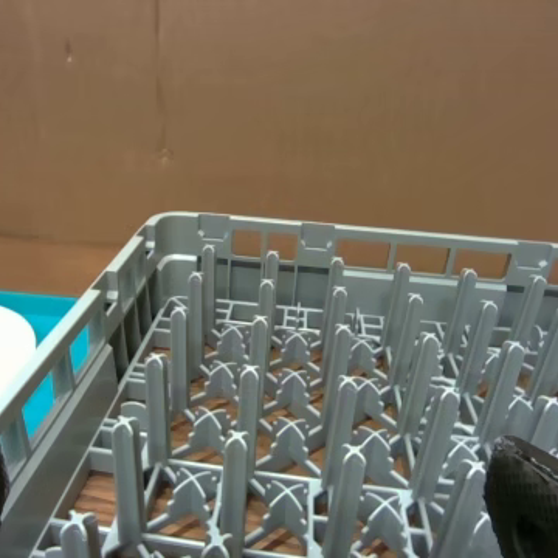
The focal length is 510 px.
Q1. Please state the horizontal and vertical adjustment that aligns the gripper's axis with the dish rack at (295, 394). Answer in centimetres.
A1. 3.6 to the right / 15.7 down

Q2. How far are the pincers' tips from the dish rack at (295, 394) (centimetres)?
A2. 27.6

